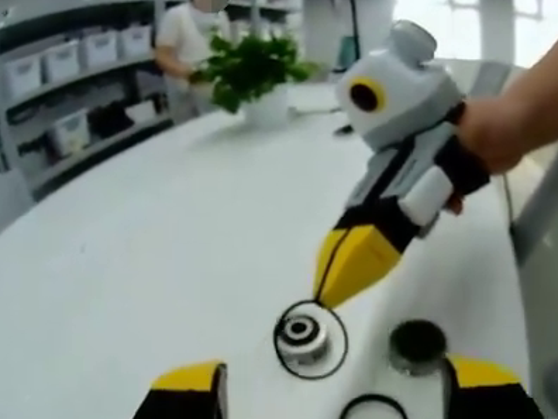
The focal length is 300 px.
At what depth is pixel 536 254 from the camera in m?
0.236

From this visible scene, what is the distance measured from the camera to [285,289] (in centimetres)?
27.5

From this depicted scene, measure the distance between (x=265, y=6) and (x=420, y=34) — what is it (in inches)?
153.55

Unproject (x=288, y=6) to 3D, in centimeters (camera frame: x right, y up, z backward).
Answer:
(0.2, 297.7, -369.3)

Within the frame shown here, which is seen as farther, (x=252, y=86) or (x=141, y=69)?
(x=141, y=69)

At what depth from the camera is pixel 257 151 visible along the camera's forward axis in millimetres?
680

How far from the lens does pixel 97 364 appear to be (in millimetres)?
219

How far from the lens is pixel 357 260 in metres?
0.150

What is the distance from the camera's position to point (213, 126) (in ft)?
3.561

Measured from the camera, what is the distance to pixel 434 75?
0.162m

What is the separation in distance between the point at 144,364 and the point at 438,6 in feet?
18.021

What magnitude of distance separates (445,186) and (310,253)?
7.37 inches

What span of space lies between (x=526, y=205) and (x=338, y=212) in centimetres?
24.1

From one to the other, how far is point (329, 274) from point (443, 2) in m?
5.426

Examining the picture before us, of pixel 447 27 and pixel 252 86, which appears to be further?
pixel 447 27

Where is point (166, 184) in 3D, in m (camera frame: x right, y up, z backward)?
(-0.240, 0.055, -0.607)

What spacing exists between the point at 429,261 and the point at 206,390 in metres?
0.253

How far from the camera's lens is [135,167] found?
2.636 ft

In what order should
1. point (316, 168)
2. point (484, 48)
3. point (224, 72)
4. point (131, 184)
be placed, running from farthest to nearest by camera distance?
point (484, 48), point (224, 72), point (131, 184), point (316, 168)

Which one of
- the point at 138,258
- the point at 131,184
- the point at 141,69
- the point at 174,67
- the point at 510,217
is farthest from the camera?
the point at 141,69

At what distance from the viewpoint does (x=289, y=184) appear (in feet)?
1.597

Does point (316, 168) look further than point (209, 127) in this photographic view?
No

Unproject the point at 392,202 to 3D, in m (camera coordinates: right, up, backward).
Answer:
(0.061, 0.004, -0.153)
